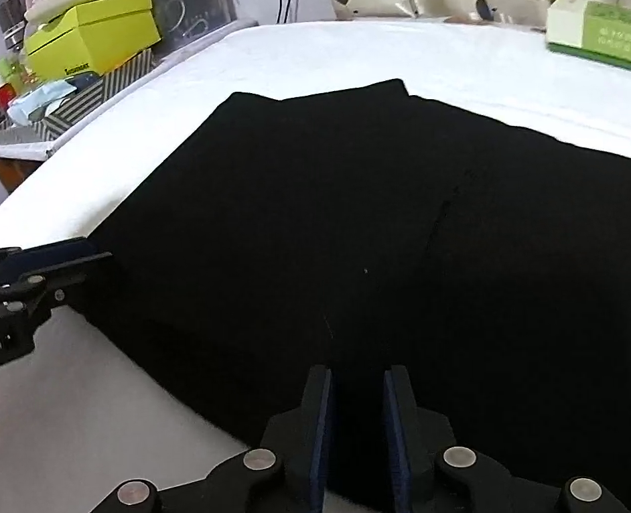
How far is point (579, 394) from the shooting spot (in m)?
0.105

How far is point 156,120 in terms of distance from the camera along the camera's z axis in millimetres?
368

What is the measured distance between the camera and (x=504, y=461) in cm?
10.2

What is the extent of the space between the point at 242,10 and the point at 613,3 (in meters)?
0.678

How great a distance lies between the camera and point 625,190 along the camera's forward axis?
0.154 metres

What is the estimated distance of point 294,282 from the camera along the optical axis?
0.164m

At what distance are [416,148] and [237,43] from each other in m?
0.431

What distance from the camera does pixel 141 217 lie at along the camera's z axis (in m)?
0.227

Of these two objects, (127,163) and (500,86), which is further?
(127,163)

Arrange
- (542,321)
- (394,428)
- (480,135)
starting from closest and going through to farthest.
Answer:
(394,428) < (542,321) < (480,135)

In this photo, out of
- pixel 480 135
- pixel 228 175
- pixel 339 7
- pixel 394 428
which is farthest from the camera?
pixel 339 7

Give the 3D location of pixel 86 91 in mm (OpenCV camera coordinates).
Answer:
(-340, -243, 505)

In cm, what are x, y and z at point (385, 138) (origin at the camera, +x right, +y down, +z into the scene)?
(3.8, -6.5, 21.9)

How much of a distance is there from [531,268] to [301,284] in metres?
0.089

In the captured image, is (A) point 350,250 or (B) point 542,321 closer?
(B) point 542,321

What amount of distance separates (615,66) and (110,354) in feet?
1.528

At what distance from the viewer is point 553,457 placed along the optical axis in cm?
9.7

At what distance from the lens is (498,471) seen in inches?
2.56

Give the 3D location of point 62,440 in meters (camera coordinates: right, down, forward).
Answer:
(-0.115, 0.079, 0.145)

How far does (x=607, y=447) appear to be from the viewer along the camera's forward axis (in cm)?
9.1

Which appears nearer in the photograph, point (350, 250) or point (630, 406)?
point (630, 406)

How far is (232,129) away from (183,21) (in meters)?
0.555

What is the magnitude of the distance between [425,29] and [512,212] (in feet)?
1.185
